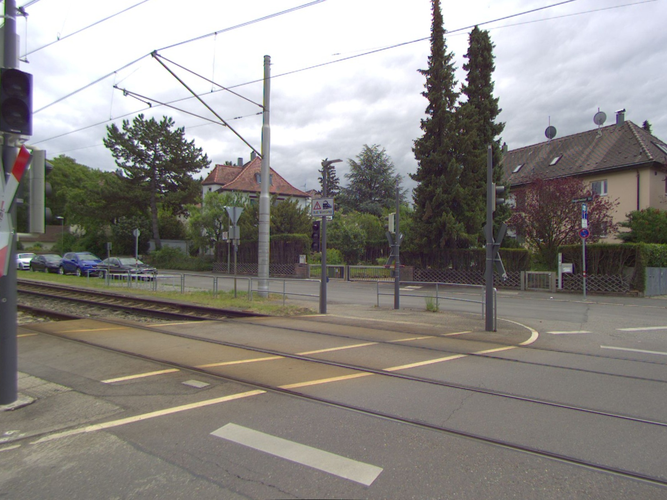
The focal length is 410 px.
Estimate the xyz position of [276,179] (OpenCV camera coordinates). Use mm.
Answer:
(-5982, -7008, 42406)

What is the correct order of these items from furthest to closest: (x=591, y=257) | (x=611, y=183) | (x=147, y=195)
(x=147, y=195), (x=611, y=183), (x=591, y=257)

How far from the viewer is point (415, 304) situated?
46.0 ft

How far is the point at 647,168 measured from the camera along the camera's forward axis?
27806 millimetres

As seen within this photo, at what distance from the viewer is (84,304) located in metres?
11.6

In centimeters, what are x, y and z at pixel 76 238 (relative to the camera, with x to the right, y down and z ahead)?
(-2865, -121, 4474)

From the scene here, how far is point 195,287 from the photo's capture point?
1842 cm

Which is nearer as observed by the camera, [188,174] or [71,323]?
[71,323]

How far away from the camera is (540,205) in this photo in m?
25.0

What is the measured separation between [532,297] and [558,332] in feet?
28.8

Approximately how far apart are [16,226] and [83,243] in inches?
1862

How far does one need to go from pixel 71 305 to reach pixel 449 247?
18374 millimetres

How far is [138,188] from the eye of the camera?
3902 centimetres

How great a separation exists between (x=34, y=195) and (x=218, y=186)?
120 ft

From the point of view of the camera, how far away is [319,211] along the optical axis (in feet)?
37.7

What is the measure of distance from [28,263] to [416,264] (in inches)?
1178

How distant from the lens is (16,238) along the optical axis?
384 centimetres

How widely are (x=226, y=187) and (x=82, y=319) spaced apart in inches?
1257

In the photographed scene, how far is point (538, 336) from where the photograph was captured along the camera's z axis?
814 centimetres

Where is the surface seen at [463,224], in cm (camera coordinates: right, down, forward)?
(731, -136, 2339)

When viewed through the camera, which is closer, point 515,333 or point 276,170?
point 515,333

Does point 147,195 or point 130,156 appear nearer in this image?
point 130,156

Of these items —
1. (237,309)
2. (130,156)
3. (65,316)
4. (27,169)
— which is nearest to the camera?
(27,169)
